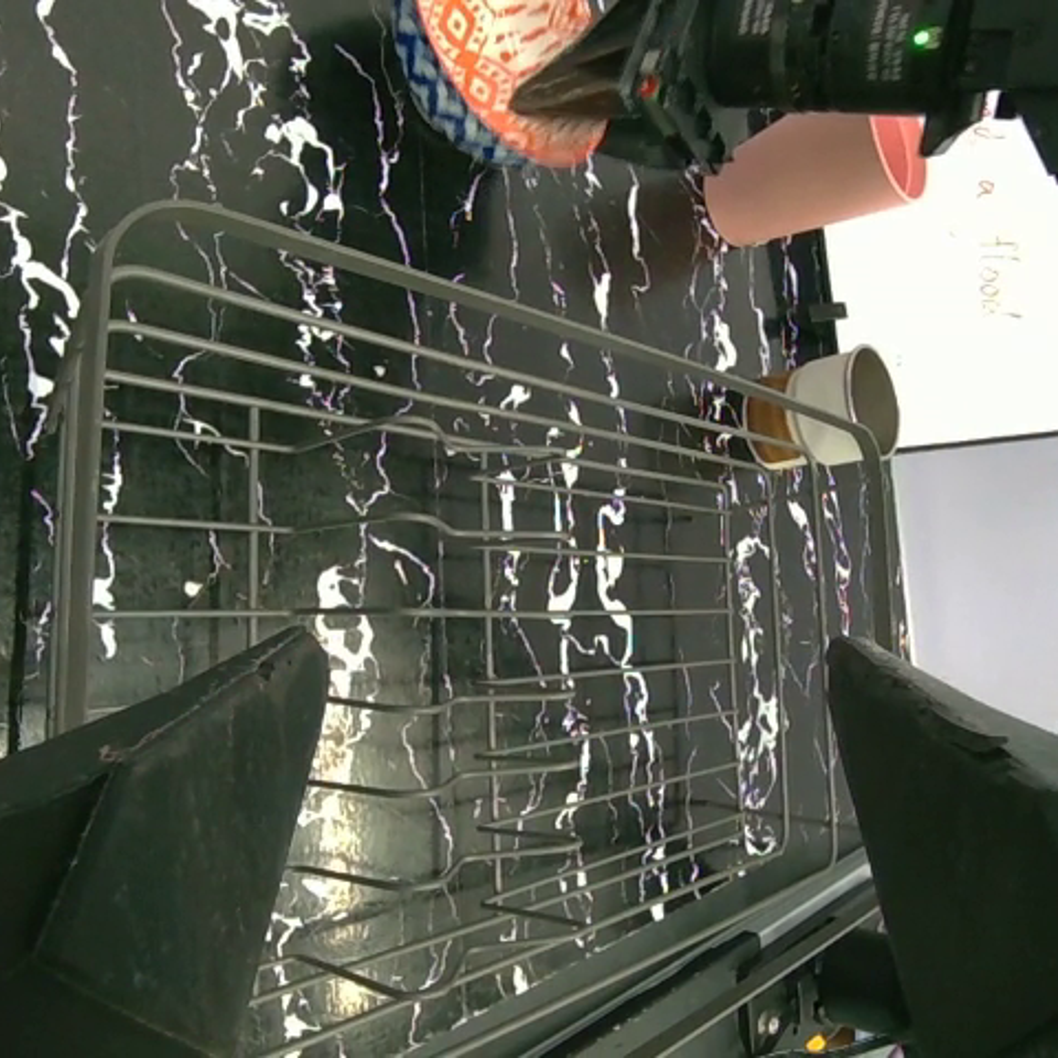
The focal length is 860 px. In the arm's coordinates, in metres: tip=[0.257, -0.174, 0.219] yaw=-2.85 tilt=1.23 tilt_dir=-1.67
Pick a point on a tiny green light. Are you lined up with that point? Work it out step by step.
Tiny green light: pixel (924, 36)
Going straight down, the gripper lands at: (126, 667)
Gap right in the picture ~ 0.183 m
Gap up in the picture ~ 0.242 m
Picture right, in the arm's axes = (cos(yaw), sin(yaw)) = (cos(-2.85), sin(-2.85)) = (-0.958, -0.287)
Picture up, in the arm's axes = (-sin(yaw), cos(yaw)) = (0.287, -0.958)
Move = gap right * picture right + gap up * picture up = 0.183 * (-0.958, -0.287) + 0.242 * (0.287, -0.958) = (-0.106, -0.284) m
New position = tip + move = (0.257, -0.174) + (-0.106, -0.284) = (0.151, -0.458) m
Length of the move = sqrt((-0.106)**2 + (-0.284)**2) = 0.303 m
Lined up (within 0.02 m)? 0.303 >= 0.02, so no
